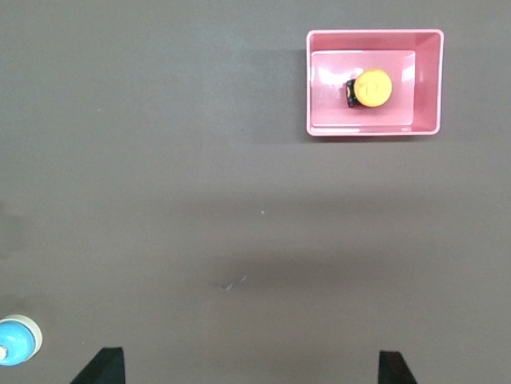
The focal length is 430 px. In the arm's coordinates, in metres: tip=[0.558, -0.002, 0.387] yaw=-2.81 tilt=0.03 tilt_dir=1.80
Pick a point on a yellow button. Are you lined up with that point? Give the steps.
Yellow button: pixel (373, 88)
Going straight down, the gripper lands at: (273, 206)
Gap right in the image ≈ 0.106 m
Gap up in the image ≈ 0.135 m
Image right, in the arm's axes = (cos(yaw), sin(yaw)) = (cos(-2.81), sin(-2.81)) = (-0.946, -0.326)
Image up, in the arm's axes = (-sin(yaw), cos(yaw)) = (0.326, -0.946)
Move = gap right × image right + gap up × image up = 0.106 × (-0.946, -0.326) + 0.135 × (0.326, -0.946) = (-0.056, -0.162) m
Target = tip + move = (0.558, -0.002) + (-0.056, -0.162) = (0.502, -0.164) m
Distance to move = √((-0.056)² + (-0.162)²) = 0.171 m
Lined up (within 0.02 m)? 0.171 ≥ 0.02, so no
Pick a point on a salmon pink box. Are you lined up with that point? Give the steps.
Salmon pink box: pixel (428, 79)
Going straight down, the gripper lands at: (273, 206)
Gap right in the image ≈ 0.176 m
Gap up in the image ≈ 0.150 m
Image right, in the arm's axes = (cos(yaw), sin(yaw)) = (cos(-2.81), sin(-2.81)) = (-0.946, -0.326)
Image up, in the arm's axes = (-sin(yaw), cos(yaw)) = (0.326, -0.946)
Move = gap right × image right + gap up × image up = 0.176 × (-0.946, -0.326) + 0.150 × (0.326, -0.946) = (-0.118, -0.199) m
Target = tip + move = (0.558, -0.002) + (-0.118, -0.199) = (0.440, -0.201) m
Distance to move = √((-0.118)² + (-0.199)²) = 0.231 m
Lined up (within 0.02 m)? 0.231 ≥ 0.02, so no
